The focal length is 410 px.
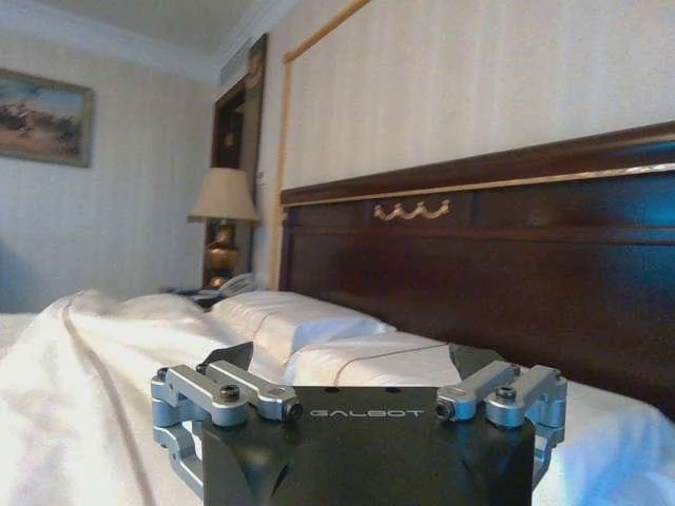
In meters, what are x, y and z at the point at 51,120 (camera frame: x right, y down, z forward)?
(-2.055, -0.982, 2.981)

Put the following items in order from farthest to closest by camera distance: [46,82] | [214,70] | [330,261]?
[214,70] → [46,82] → [330,261]

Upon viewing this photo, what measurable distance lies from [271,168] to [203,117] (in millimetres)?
1507

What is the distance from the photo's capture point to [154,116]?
3.337 meters

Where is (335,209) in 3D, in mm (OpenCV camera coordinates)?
(12, -191, 1717)

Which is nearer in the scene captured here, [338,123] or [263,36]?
[338,123]

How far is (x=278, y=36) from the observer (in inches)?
96.56

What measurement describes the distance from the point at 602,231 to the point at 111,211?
3317 millimetres

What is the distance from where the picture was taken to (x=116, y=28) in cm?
312.2

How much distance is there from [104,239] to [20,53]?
4.592ft

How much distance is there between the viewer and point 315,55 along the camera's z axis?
204.1 centimetres

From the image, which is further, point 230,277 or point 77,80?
point 77,80

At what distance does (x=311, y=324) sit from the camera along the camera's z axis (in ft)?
4.180

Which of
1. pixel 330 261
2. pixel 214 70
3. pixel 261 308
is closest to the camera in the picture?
pixel 261 308

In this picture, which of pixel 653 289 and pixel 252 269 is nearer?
pixel 653 289

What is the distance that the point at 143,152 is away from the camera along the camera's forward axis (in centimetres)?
331.6

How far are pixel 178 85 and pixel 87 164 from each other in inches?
38.57

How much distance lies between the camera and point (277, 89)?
241.6 cm

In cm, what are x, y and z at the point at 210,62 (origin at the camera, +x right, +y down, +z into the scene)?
(-105.3, -165.7, 352.9)

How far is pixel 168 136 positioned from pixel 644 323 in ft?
11.349

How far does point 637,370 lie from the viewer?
2.558 feet

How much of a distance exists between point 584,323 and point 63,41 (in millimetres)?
3698

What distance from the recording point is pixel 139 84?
326.8 centimetres
